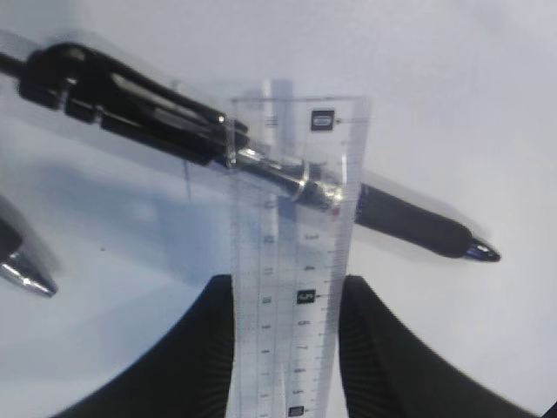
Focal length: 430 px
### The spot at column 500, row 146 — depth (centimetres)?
12 centimeters

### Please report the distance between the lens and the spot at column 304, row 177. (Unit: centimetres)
11 centimeters

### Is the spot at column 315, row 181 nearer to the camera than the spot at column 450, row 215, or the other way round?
the spot at column 315, row 181

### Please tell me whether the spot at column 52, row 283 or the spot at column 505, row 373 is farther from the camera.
the spot at column 505, row 373

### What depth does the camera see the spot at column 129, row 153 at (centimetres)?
11 centimeters

